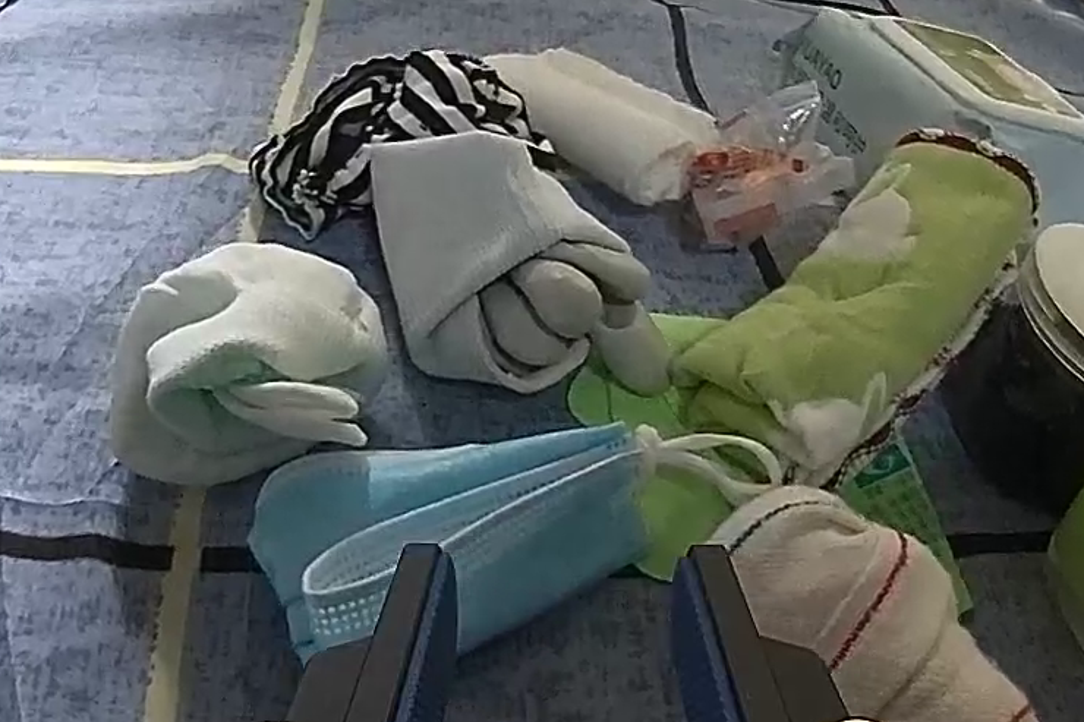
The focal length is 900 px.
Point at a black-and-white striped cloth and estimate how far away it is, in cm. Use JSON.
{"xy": [399, 110], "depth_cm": 25.2}
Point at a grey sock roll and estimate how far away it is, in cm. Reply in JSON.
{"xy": [501, 268], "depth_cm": 22.1}
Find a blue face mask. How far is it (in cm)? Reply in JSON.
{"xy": [466, 517], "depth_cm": 17.9}
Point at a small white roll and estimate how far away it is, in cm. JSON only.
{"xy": [605, 114], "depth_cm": 30.2}
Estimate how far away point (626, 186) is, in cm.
28.9
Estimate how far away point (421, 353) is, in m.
0.229
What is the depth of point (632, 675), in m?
0.186
